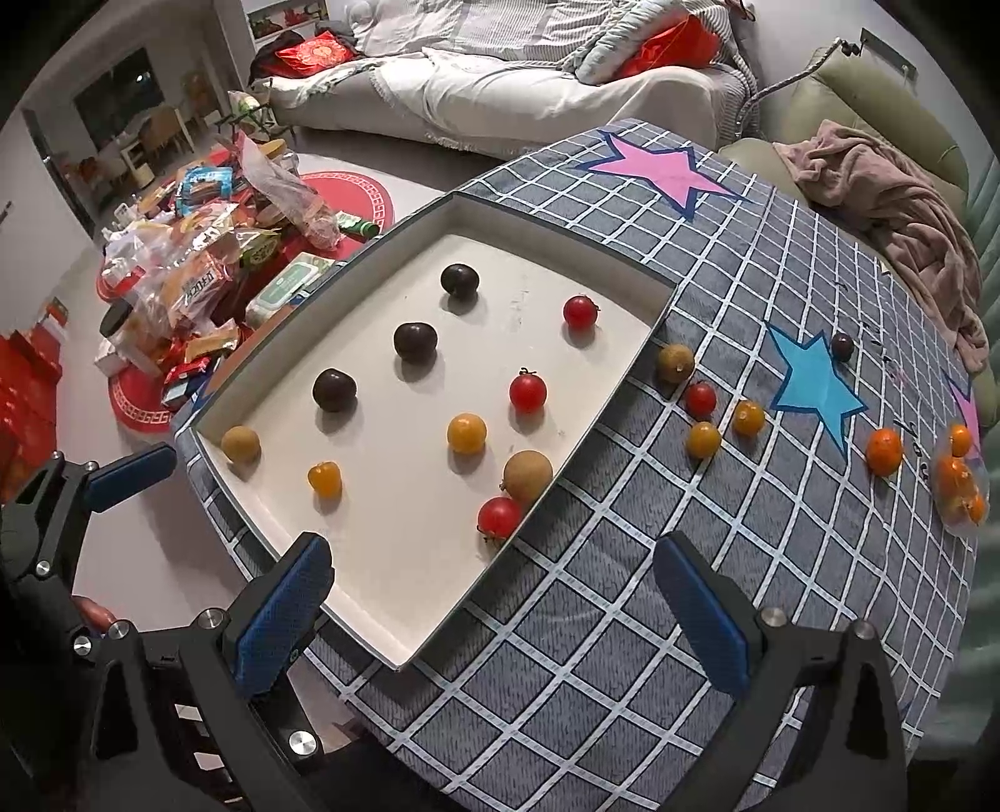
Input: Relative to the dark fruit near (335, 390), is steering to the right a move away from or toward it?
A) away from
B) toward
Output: A) away from
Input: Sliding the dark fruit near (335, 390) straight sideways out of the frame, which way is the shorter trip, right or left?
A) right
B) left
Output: B) left
